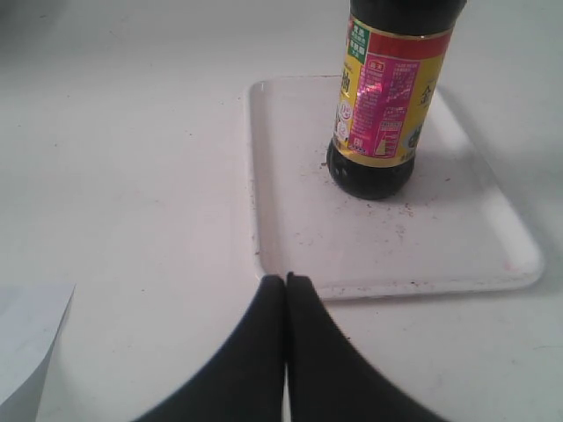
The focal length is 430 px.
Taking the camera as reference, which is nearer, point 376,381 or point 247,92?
point 376,381

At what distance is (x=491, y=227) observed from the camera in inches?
12.44

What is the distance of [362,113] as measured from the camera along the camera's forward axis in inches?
11.02

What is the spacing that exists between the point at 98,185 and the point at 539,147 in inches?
14.79

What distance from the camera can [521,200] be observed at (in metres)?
0.339

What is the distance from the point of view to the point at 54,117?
1.315 feet

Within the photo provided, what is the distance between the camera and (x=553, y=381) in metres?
0.235

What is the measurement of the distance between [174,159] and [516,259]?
267 mm

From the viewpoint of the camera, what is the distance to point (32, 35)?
1.714 feet

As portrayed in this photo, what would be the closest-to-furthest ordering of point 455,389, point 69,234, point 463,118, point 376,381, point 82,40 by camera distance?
point 376,381 < point 455,389 < point 69,234 < point 463,118 < point 82,40

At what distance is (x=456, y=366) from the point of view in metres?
0.239

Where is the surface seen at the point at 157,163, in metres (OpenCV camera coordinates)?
(-0.101, -0.023, 0.357)

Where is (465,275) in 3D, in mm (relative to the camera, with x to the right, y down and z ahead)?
(121, 55, 284)

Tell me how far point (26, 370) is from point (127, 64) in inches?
13.52

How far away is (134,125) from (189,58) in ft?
0.444

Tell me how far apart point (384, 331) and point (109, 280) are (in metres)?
0.170

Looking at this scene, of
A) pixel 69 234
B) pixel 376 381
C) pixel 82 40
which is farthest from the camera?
pixel 82 40

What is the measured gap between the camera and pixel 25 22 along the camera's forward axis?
1.797 ft

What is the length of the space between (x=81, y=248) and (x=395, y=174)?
0.222m

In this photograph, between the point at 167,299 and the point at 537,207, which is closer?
the point at 167,299

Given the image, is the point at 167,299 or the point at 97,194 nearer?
the point at 167,299

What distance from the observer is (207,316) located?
256 millimetres

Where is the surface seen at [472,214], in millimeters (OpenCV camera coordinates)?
(144, 17, 325)
